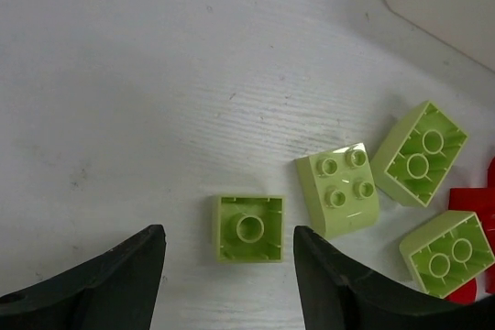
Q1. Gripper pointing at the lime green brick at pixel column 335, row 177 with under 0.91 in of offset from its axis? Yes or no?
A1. no

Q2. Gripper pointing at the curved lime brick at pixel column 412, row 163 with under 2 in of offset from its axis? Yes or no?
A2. no

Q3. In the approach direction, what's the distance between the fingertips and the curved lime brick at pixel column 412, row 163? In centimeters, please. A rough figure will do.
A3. 5 cm more.

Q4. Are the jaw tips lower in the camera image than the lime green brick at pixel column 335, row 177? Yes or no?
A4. Yes.

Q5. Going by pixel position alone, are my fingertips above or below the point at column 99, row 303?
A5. The fingertips appear above the point at column 99, row 303 in the image.

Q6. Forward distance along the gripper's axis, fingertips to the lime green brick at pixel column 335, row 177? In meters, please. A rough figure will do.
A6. Approximately 0.04 m.

